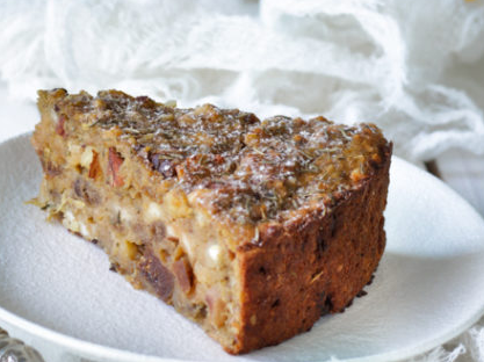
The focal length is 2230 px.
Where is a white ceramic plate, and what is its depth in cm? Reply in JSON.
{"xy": [149, 330], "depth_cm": 64.7}
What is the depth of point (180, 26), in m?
0.79
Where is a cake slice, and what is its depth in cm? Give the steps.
Location: (219, 205)
Edge pixels: (37, 149), (380, 255)
Apparent size = √((380 − 37)² + (255 − 149)²) = 359 px
True size ≈ 10.5 cm
Distance from the camera = focal length × true size / apparent size = 2230 × 10.5 / 359 = 65.2 cm
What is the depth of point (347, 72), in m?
0.77
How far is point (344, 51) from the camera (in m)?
0.78
